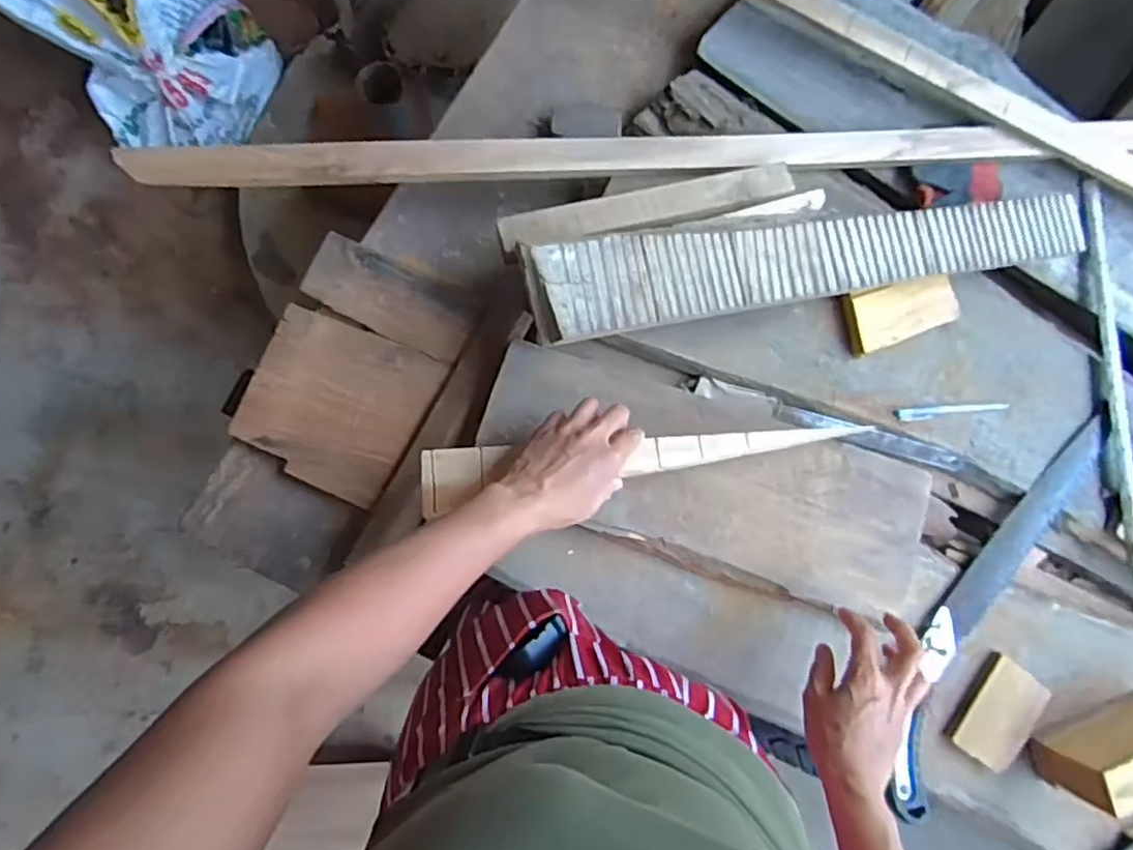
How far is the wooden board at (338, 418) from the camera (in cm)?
65.2
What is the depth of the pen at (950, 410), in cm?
68.8
